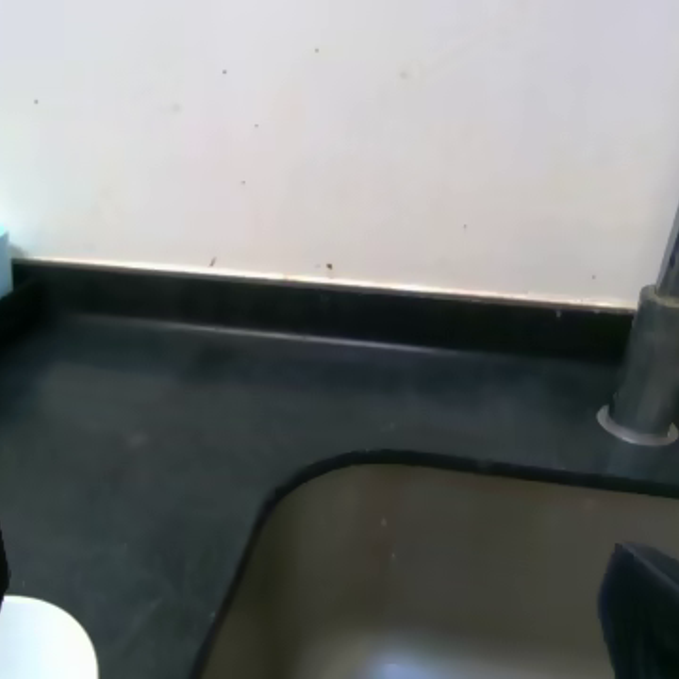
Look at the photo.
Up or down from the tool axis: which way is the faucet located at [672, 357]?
Down.

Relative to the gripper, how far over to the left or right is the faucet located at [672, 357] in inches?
Right: 8 inches.

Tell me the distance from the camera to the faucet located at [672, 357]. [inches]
14 inches.

